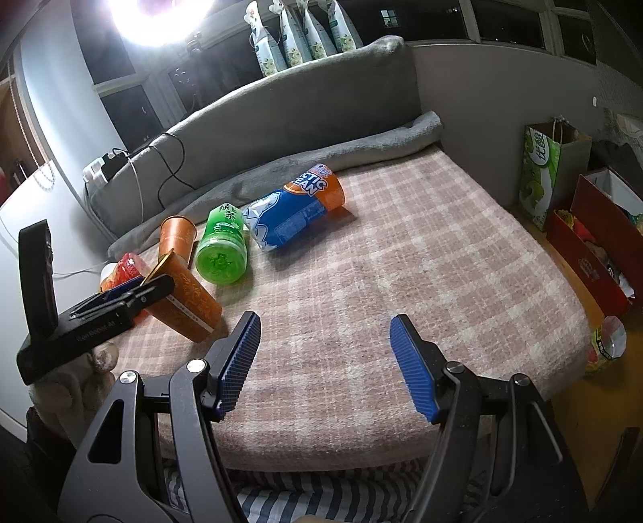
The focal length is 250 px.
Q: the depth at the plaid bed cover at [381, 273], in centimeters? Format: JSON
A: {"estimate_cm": 23.8}
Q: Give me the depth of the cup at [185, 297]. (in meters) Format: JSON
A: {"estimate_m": 0.210}
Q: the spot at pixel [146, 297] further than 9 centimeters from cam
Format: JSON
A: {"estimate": true}
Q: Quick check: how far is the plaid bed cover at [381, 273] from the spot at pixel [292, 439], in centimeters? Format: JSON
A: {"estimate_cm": 17.1}
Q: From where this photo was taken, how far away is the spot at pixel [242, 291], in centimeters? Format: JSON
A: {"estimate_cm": 28.9}
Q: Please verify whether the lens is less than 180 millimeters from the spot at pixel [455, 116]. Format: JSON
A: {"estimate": false}
